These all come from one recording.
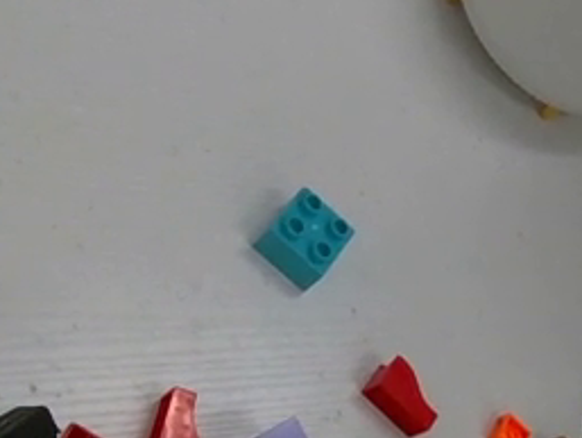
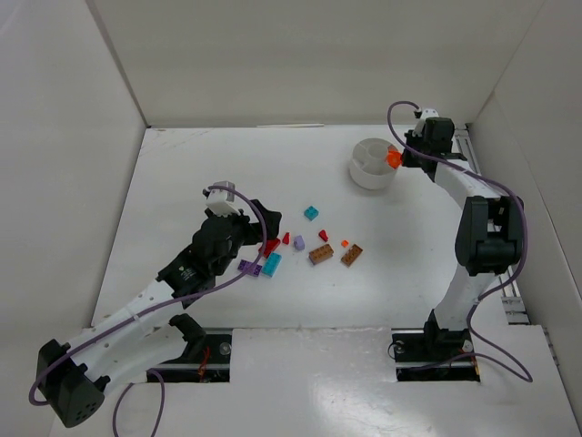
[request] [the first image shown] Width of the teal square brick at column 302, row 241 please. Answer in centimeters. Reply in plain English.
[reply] I'd estimate 3.2 centimetres.
